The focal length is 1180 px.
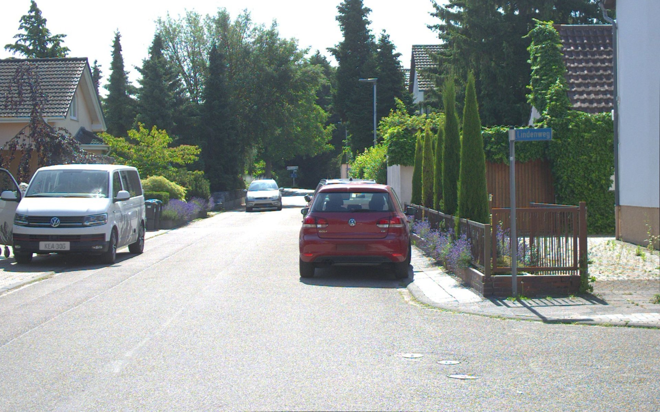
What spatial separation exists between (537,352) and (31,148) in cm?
3701

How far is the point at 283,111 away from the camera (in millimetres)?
69686

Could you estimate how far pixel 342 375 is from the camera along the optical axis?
30.6 feet

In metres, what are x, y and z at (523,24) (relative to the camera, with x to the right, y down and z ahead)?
(9.27, -8.40, 55.95)

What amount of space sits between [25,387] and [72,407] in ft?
3.14

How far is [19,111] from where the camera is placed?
44898mm

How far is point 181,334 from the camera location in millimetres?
11966

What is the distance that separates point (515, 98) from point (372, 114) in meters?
13.0

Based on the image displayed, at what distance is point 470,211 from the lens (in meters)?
18.0

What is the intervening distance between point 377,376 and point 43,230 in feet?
45.2

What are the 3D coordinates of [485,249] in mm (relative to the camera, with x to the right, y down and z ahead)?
(2171, 647, 16176)

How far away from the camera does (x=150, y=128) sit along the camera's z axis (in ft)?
194

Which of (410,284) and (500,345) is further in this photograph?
(410,284)

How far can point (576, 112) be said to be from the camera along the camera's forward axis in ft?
96.5

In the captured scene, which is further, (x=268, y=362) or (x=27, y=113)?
(x=27, y=113)

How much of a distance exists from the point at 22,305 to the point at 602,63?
19.8m

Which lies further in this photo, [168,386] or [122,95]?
[122,95]

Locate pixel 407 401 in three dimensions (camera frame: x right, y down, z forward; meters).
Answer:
(0.56, 1.40, 8.33)

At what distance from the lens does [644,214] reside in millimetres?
23513

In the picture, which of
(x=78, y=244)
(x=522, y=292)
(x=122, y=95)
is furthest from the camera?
(x=122, y=95)

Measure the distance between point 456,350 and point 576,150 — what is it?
1905 centimetres

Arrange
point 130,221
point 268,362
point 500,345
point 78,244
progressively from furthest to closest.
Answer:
point 130,221
point 78,244
point 500,345
point 268,362

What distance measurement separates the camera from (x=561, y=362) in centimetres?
1000
